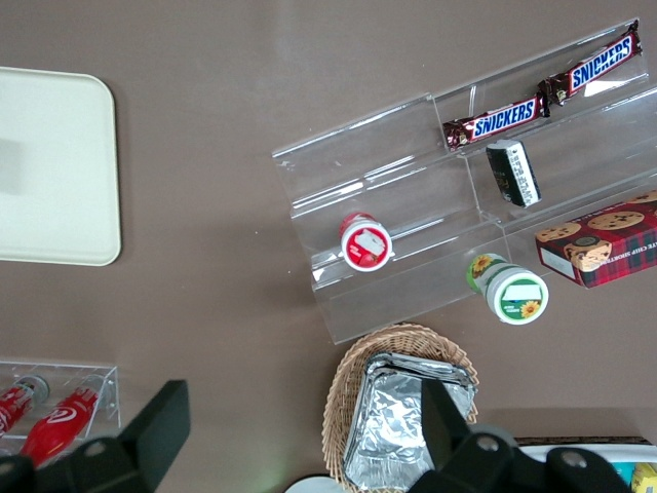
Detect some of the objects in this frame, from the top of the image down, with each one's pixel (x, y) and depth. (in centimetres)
- chocolate bar: [458, 133]; 49.6 cm
- clear plastic tray: [441, 207]; 57.6 cm
- white jar red lid: [365, 244]; 40.4 cm
- white jar green lid: [515, 294]; 36.3 cm
- wicker basket: [409, 339]; 60.8 cm
- silver foil package: [386, 447]; 56.0 cm

